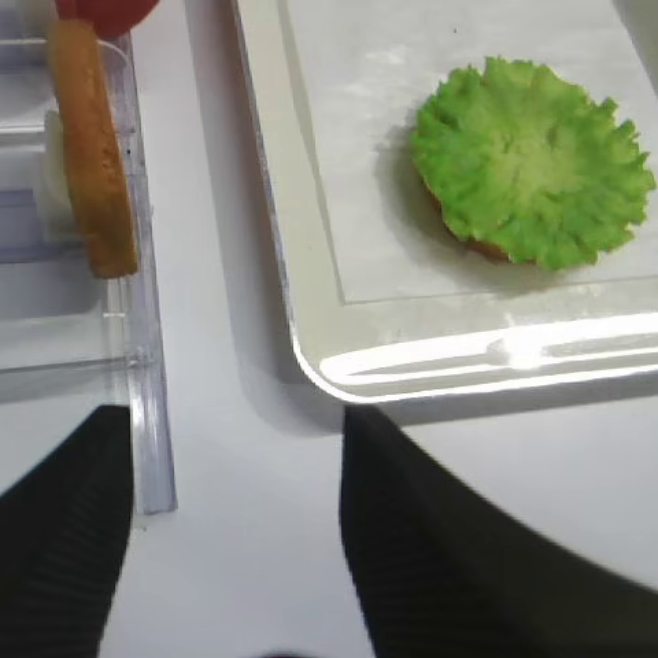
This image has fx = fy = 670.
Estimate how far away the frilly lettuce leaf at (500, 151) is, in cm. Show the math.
Physical span ≈ 11.6 cm
Edge pixels: (418, 117), (644, 211)
Apparent span = sqrt((644 - 418)^2 + (211 - 117)^2) = 245 px
Distance from the camera = focal length * physical span / apparent span = 670 * 11.6 / 245 = 31.7 cm
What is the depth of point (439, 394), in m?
0.292
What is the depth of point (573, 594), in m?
0.062
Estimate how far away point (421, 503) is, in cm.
8.3
